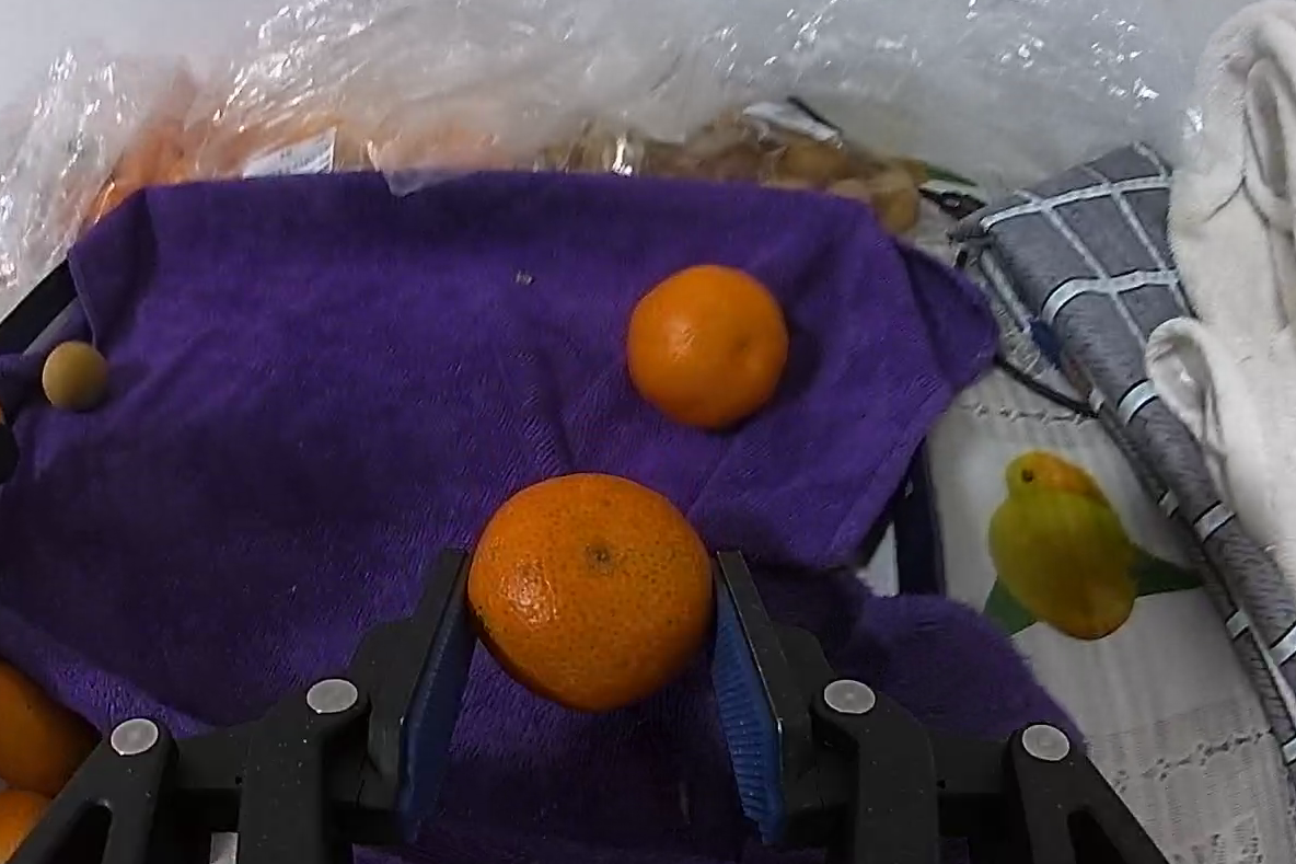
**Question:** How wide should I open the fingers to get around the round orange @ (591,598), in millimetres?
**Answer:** roughly 38mm

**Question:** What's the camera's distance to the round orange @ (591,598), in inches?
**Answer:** roughly 4in

